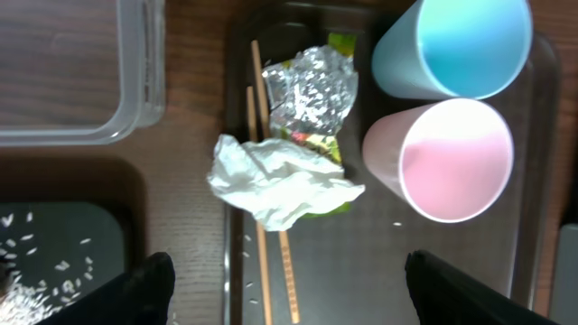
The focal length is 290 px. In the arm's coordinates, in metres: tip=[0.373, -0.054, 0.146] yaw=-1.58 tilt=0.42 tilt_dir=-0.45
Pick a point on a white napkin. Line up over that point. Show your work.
White napkin: at (274, 179)
Where the gripper would land: (259, 197)
Error right in the image ≈ 0.010 m
Error up in the image ≈ 0.013 m
Image right, in the arm's axes = (cos(yaw), sin(yaw)) = (cos(-1.58), sin(-1.58)) = (-0.009, -1.000)
Image up, in the arm's axes = (-sin(yaw), cos(yaw)) = (1.000, -0.009)
Move = error right · image right + error up · image up = 0.010 · (-0.009, -1.000) + 0.013 · (1.000, -0.009) = (0.013, -0.010) m
Goal = tip + move = (0.373, -0.054) + (0.013, -0.010) = (0.386, -0.064) m
Distance to move = √(0.013² + (-0.010)²) = 0.016 m
Lined up already (within 0.02 m)? 0.016 < 0.02, so yes
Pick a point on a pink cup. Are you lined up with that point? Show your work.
Pink cup: at (438, 147)
Where the gripper would land: (259, 197)
Error right in the image ≈ 0.127 m
Error up in the image ≈ 0.036 m
Image right, in the arm's axes = (cos(yaw), sin(yaw)) = (cos(-1.58), sin(-1.58)) = (-0.009, -1.000)
Image up, in the arm's axes = (-sin(yaw), cos(yaw)) = (1.000, -0.009)
Move = error right · image right + error up · image up = 0.127 · (-0.009, -1.000) + 0.036 · (1.000, -0.009) = (0.035, -0.127) m
Goal = tip + move = (0.373, -0.054) + (0.035, -0.127) = (0.408, -0.181) m
Distance to move = √(0.035² + (-0.127)²) = 0.132 m
Lined up (within 0.02 m)? 0.132 ≥ 0.02, so no
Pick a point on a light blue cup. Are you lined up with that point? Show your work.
Light blue cup: at (452, 51)
Where the gripper would land: (259, 197)
Error right in the image ≈ 0.146 m
Error up in the image ≈ 0.109 m
Image right, in the arm's axes = (cos(yaw), sin(yaw)) = (cos(-1.58), sin(-1.58)) = (-0.009, -1.000)
Image up, in the arm's axes = (-sin(yaw), cos(yaw)) = (1.000, -0.009)
Move = error right · image right + error up · image up = 0.146 · (-0.009, -1.000) + 0.109 · (1.000, -0.009) = (0.108, -0.147) m
Goal = tip + move = (0.373, -0.054) + (0.108, -0.147) = (0.481, -0.201) m
Distance to move = √(0.108² + (-0.147)²) = 0.182 m
Lined up (within 0.02 m)? 0.182 ≥ 0.02, so no
